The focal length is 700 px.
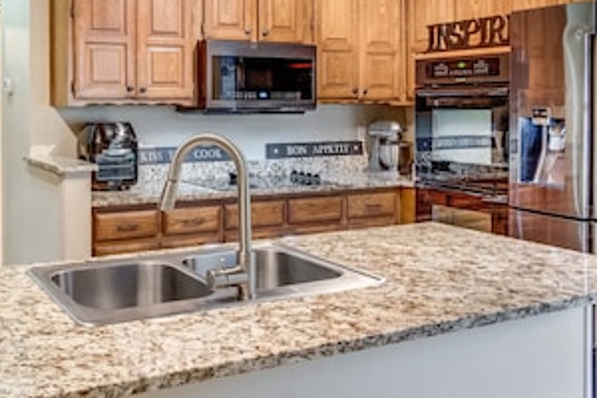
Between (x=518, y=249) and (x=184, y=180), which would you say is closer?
(x=518, y=249)

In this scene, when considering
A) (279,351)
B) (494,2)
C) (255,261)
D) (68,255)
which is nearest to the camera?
(279,351)

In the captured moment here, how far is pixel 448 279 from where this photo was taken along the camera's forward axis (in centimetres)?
177

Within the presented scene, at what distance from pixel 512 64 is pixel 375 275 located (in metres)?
1.99

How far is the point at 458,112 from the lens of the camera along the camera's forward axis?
155 inches

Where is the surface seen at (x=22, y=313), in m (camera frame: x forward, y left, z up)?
(1.37, 0.56, -0.23)

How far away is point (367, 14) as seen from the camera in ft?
13.9

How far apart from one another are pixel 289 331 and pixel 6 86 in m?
3.43

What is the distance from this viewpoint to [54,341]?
48.6 inches

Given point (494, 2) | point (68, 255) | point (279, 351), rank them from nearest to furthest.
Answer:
point (279, 351) < point (68, 255) < point (494, 2)

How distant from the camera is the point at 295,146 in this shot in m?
4.48

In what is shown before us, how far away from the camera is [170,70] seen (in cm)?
354

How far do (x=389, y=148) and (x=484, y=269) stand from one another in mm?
2772

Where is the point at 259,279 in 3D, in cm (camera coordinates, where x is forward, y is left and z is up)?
(195, 11, -22)

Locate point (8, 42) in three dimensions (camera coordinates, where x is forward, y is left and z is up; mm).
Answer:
(3975, 1765, 946)

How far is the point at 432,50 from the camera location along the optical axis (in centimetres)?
411

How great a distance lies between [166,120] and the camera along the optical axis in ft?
13.1

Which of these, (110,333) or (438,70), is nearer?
(110,333)

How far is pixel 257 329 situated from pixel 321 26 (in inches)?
117

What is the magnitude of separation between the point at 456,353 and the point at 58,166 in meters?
2.09

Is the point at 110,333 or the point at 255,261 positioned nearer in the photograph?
the point at 110,333

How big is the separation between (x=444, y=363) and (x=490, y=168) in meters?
2.15

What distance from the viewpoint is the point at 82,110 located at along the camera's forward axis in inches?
145
